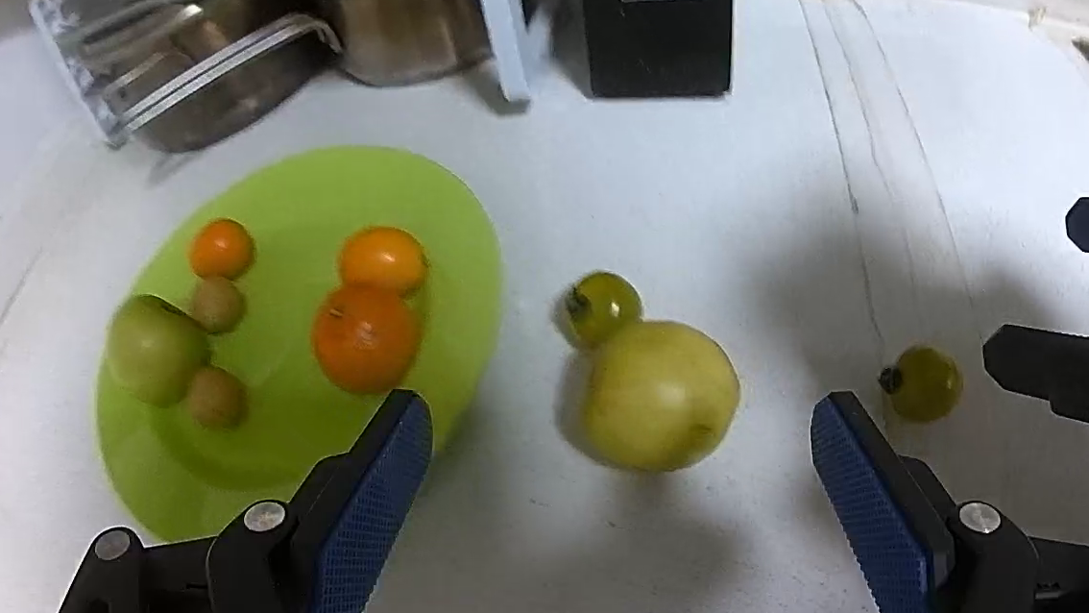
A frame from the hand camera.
1. How much jaw opening does the pale fruit seen at (663, 394) require? No need to be exact. Write numbers in words.
Two inches.
2. So how far away from us is the green apple seen at (156, 346) in this picture? No need to be exact. Write numbers in words.
Seven inches.
